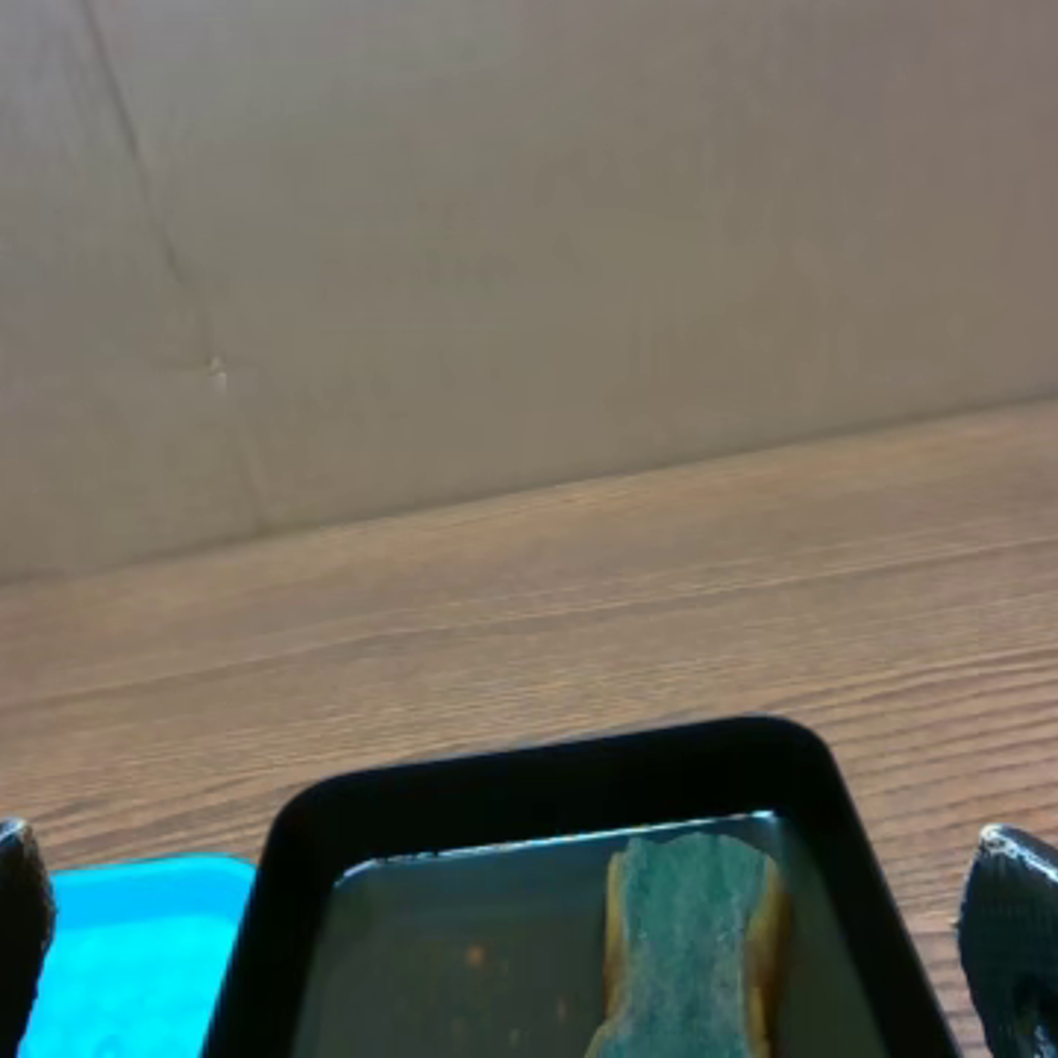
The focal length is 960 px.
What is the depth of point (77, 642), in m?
0.568
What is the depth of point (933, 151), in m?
0.552
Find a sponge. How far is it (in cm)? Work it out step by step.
Pixel: (686, 927)
Opposite edges: (605, 939), (774, 959)
Span in pixels = sqrt((774 - 605)^2 + (959 - 939)^2) = 170 px
Real span ≈ 4.7 cm
Depth = focal length * real span / span in pixels = 960 * 4.7 / 170 = 26.5 cm
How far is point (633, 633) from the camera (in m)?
0.465
